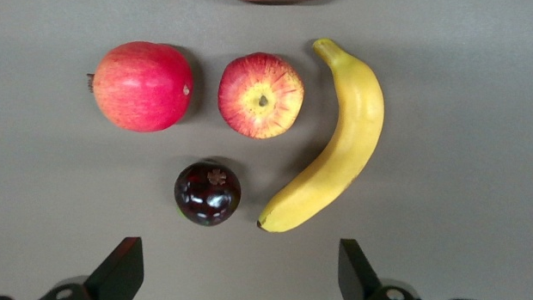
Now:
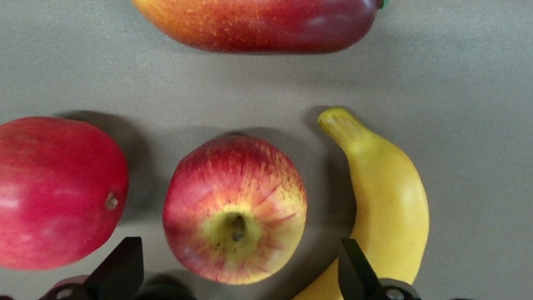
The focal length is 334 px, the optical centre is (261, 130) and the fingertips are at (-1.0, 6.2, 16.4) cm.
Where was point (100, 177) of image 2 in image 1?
[180, 74]
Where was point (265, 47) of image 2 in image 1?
out of view
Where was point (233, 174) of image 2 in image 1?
[260, 64]
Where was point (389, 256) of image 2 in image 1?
[357, 130]
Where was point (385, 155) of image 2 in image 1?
[355, 65]
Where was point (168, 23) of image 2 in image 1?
out of view
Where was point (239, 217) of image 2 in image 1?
[263, 95]
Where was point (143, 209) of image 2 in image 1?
[196, 113]
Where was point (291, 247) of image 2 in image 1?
[294, 110]
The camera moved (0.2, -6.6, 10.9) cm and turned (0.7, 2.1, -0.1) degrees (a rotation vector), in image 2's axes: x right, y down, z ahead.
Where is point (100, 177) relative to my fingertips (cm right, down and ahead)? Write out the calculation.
Same point in image 1: (180, 74)
Lens distortion: small
Corrected for the turn = (180, 74) rotated by (-0.7, -2.1, 0.1) degrees = (167, 78)
Shift in y = 78 − 177 = -99 px
Pixels from centre = 78 − 130 = -52 px
Depth = (focal length × move down − pixels from centre × move ahead) / shift = (334 × (-6.6) − (-52) × 10.9) / (-99) = (-2204.4 − (-566.8)) / (-99) = -1637.6 / (-99) = 16.5 cm
Right of the camera = (x − centre x) × depth / focal length = (100 − 261) × 16.5 / 334 = -8.0 cm
Down from the camera = (y − centre y) × depth / focal length = (177 − 130) × 16.5 / 334 = 2.3 cm
Offset = (right, down, depth) − fingertips = (-8.0, 2.3, 16.5) − (-1.0, 6.2, 16.4) = (-7.0, -3.9, 0.1) cm
Would closing now pinch that exact spot? no
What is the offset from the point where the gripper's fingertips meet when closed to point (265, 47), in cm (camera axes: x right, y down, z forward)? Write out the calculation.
Same point in image 1: out of view, so can't triangulate
Estimated depth ≈ 15.0 cm
Right of the camera = (x − centre x) × depth / focal length = (265 − 261) × 15.0 / 334 = 0.2 cm
Down from the camera = (y − centre y) × depth / focal length = (47 − 130) × 15.0 / 334 = -3.7 cm
Offset = (right, down, depth) − fingertips = (0.2, -3.7, 15.0) − (-1.0, 6.2, 16.4) = (1.2, -9.9, -1.4) cm
Would closing now pinch that exact spot? no
